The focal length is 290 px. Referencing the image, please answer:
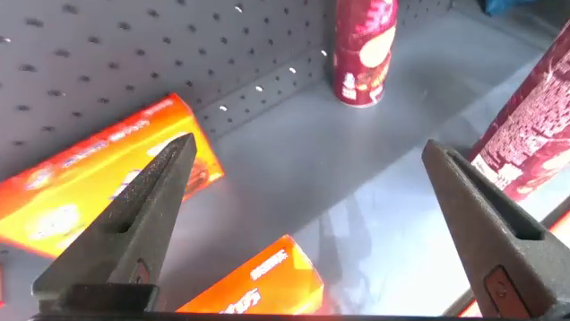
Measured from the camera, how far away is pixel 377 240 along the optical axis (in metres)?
0.272

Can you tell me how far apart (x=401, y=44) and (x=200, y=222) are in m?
0.382

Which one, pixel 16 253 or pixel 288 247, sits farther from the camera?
pixel 16 253

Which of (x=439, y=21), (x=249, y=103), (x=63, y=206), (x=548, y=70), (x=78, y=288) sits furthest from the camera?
(x=439, y=21)

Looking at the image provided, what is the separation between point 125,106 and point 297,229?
191mm

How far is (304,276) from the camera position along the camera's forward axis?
16.6cm

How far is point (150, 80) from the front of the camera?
250 mm

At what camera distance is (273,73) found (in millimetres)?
335

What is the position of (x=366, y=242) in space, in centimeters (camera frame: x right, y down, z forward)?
(7.6, 7.7, 27.2)

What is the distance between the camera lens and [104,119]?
0.251 metres

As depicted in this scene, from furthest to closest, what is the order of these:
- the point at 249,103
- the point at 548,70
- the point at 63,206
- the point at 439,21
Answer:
the point at 439,21 > the point at 249,103 > the point at 63,206 > the point at 548,70

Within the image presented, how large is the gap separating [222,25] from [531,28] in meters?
0.469

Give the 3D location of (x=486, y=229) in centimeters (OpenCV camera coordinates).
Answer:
(5.9, 2.0, 8.4)

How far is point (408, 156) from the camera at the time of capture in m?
0.324

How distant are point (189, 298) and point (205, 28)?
23.2 cm

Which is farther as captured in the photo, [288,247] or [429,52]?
[429,52]

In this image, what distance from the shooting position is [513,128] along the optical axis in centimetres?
20.8

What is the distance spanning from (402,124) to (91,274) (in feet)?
1.147

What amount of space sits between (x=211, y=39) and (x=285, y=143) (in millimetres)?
137

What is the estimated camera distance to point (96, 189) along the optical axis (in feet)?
0.786

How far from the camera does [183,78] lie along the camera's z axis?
270 millimetres

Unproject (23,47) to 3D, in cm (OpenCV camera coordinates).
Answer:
(-16.4, -7.1, 18.4)

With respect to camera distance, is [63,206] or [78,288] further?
[63,206]
